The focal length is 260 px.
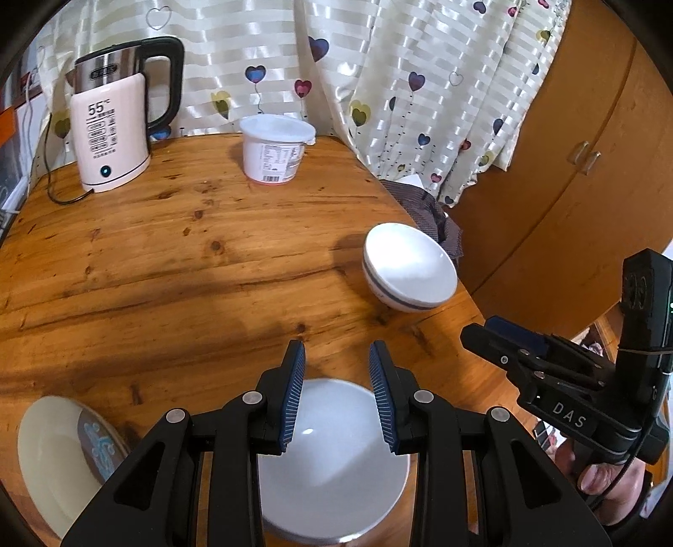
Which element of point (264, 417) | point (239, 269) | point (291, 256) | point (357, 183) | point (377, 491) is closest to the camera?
point (264, 417)

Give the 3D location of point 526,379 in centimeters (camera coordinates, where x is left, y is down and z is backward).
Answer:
(-10.0, 5.0, -10.0)

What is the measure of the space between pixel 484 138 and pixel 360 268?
744 millimetres

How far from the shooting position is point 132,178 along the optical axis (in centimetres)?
30.2

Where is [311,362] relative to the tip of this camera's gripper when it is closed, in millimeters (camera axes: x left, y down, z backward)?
(21, 39, -100)

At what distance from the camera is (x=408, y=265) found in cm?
30.6

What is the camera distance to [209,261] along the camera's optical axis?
0.262m

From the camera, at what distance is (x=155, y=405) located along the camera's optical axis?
16.0 cm

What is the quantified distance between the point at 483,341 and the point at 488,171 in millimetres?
929

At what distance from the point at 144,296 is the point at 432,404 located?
26.7cm

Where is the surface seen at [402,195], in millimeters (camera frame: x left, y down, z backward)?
(-210, -270, -751)

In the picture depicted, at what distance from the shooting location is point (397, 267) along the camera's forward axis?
11.88 inches

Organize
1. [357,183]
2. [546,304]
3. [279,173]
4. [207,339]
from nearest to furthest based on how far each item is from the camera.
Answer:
[207,339] < [279,173] < [357,183] < [546,304]

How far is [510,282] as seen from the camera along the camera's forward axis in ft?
2.705

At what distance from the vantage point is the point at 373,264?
0.793ft

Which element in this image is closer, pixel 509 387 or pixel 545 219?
pixel 509 387

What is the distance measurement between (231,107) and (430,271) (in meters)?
0.537

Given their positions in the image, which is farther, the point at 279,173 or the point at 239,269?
the point at 279,173

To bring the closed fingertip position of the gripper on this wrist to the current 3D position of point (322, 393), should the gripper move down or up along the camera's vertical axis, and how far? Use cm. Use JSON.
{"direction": "down", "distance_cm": 4.0}

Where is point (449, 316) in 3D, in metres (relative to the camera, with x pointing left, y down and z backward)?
(-0.151, 0.045, -0.315)

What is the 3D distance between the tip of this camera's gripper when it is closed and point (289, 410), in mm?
54

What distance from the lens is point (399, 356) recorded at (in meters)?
0.260

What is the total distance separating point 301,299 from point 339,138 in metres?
0.502

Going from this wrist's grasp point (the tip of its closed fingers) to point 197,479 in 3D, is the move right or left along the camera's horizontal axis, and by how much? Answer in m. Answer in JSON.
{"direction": "left", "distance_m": 0.040}

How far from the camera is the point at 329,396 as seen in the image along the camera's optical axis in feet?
0.539

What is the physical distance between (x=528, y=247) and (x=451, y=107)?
550 mm
